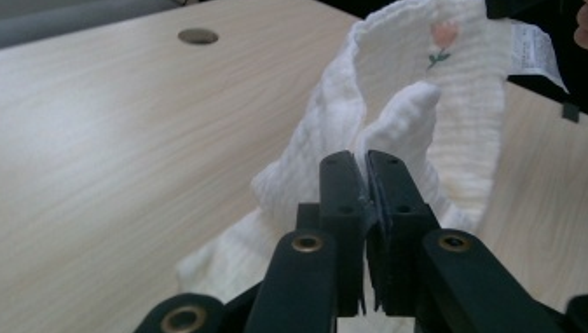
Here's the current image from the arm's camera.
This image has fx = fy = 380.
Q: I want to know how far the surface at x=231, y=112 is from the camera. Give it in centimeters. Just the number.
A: 37.6
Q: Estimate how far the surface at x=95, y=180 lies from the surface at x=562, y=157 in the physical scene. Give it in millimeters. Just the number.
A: 443
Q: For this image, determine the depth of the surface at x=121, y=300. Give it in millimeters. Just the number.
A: 228
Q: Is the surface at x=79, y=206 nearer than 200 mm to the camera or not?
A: no
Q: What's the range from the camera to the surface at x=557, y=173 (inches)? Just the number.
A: 14.2
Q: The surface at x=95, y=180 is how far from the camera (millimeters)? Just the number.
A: 293
